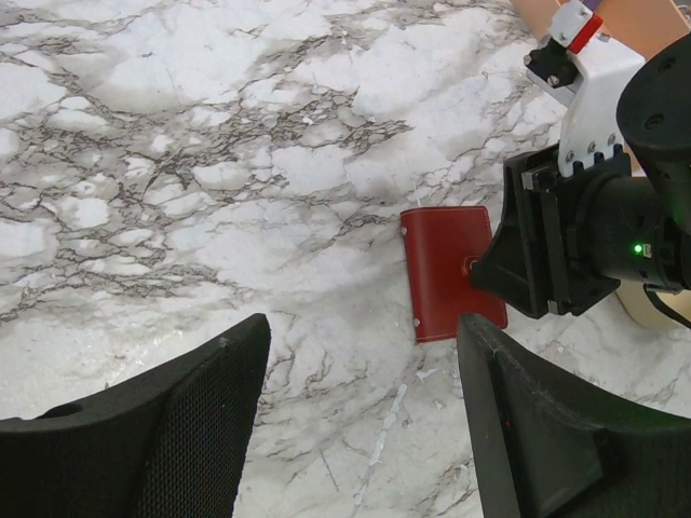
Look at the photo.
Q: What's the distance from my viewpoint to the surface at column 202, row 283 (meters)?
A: Maybe 0.338 meters.
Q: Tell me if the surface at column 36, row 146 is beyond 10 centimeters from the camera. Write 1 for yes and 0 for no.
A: 1
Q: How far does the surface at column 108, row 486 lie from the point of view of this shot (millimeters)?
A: About 64 millimeters from the camera.
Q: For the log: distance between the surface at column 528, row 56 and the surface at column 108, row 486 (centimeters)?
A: Looks like 26.4 centimeters.
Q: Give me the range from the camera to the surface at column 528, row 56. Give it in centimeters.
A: Roughly 24.5 centimeters.
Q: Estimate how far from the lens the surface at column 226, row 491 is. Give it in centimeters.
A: I'd say 10.8 centimeters.
